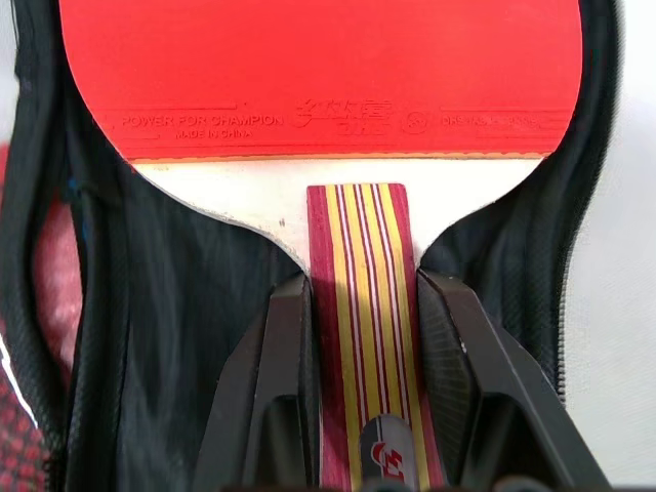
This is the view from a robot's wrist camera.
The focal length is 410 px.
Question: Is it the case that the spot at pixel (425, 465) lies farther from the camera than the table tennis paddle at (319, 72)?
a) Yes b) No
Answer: b)

